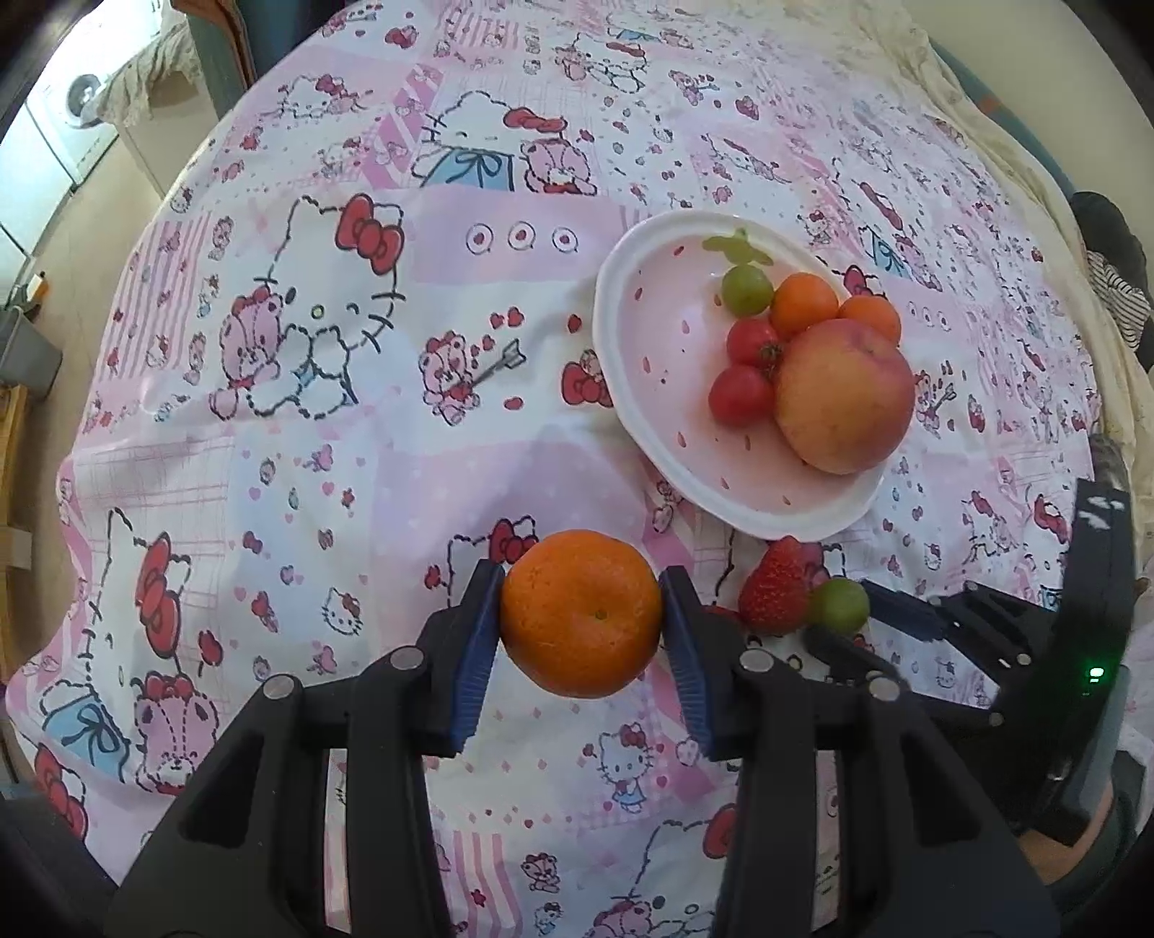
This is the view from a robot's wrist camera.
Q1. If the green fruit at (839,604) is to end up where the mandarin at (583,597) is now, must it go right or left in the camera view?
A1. left

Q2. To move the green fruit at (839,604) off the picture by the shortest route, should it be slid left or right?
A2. right

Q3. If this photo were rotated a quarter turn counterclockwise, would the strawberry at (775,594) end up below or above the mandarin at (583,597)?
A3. above

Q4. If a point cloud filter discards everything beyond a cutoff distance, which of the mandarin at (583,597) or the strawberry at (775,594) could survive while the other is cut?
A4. the mandarin

